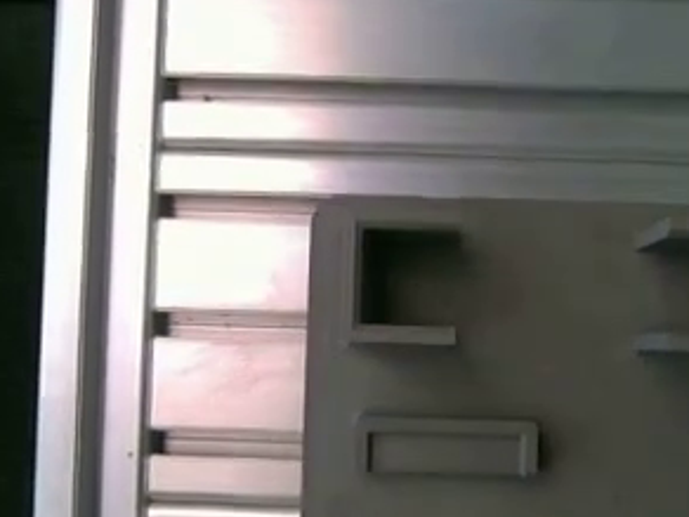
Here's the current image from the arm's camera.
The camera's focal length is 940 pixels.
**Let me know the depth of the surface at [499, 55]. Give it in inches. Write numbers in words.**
thirteen inches

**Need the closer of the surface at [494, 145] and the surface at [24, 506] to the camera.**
the surface at [494, 145]

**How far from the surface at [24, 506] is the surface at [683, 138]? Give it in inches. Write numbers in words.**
forty-one inches

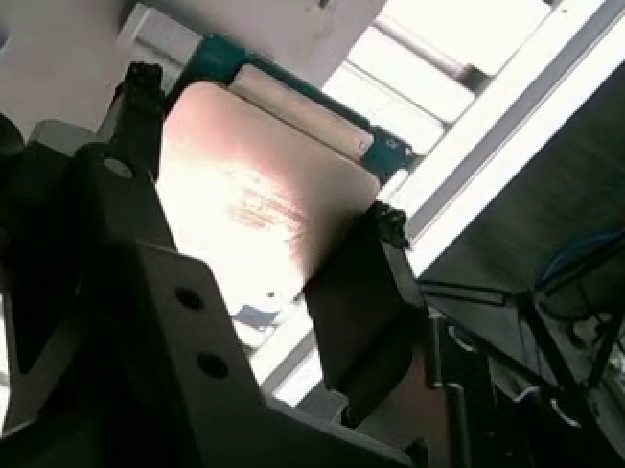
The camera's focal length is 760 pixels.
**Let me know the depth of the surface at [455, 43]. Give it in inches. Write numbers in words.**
eleven inches

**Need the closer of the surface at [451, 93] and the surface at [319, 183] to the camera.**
the surface at [319, 183]

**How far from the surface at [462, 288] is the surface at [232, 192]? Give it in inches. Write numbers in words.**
forty-seven inches

